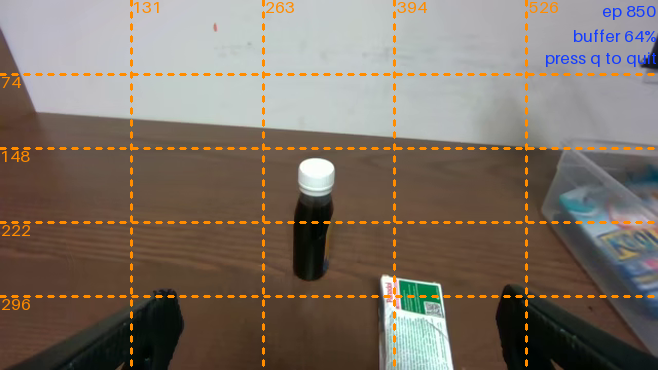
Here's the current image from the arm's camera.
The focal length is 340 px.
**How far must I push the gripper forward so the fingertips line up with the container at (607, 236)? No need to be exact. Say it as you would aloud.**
two hundred five millimetres

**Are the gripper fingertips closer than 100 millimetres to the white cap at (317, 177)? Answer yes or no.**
no

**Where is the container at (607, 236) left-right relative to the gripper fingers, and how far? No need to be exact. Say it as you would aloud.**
two hundred seventy-seven millimetres right

